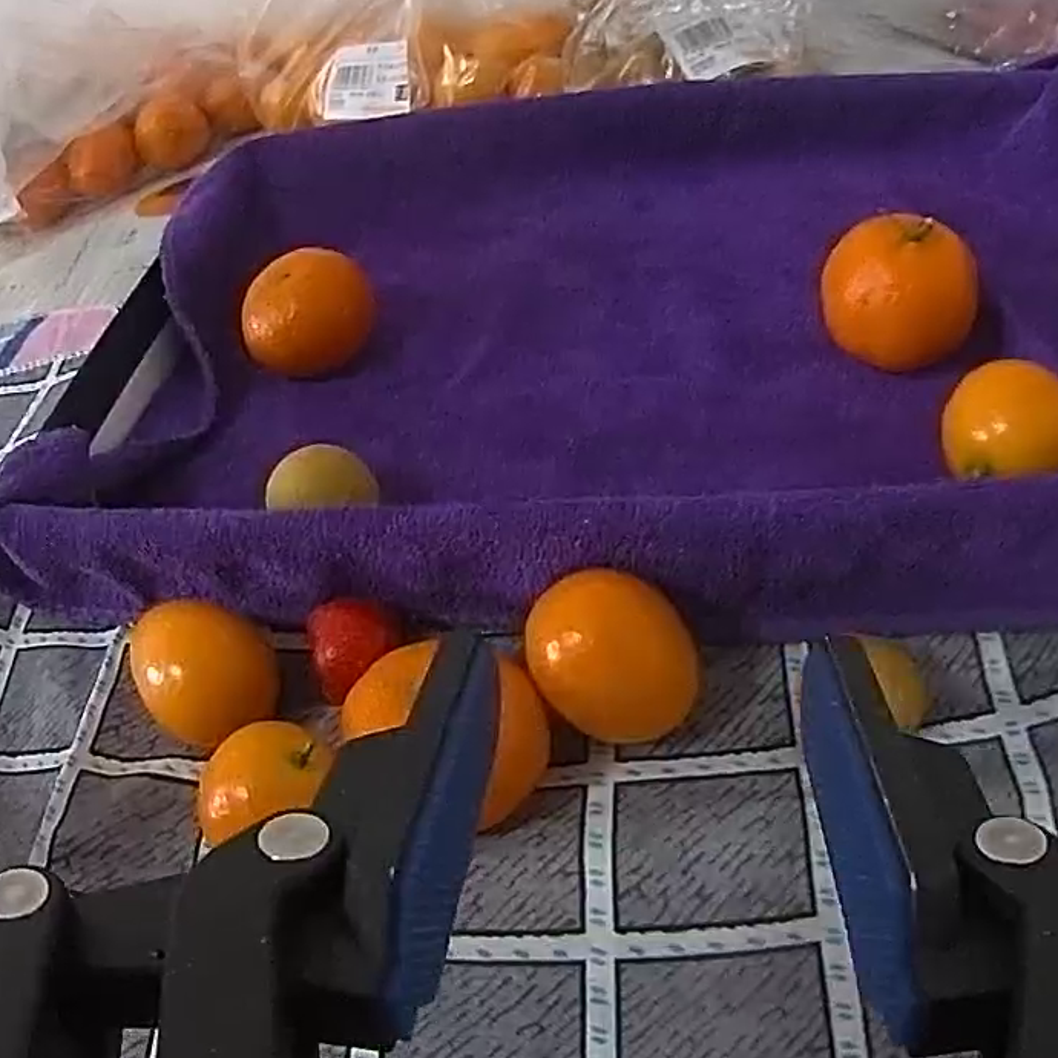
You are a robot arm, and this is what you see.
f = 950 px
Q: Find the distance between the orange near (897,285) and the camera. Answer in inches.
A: 9.1
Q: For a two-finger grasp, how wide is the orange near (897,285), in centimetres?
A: 4.1
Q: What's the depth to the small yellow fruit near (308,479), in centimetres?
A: 21.2
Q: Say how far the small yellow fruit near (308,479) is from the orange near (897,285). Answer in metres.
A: 0.152
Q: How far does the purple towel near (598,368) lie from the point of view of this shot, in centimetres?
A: 26.5
